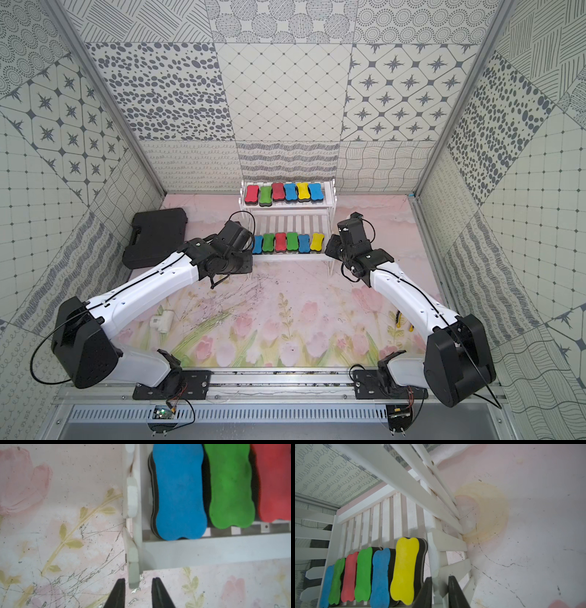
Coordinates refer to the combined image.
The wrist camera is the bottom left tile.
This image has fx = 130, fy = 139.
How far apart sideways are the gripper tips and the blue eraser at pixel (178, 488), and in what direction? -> 0.029 m right.
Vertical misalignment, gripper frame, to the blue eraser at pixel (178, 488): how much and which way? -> 0.061 m up.
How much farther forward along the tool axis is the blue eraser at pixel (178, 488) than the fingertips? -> 0.028 m.
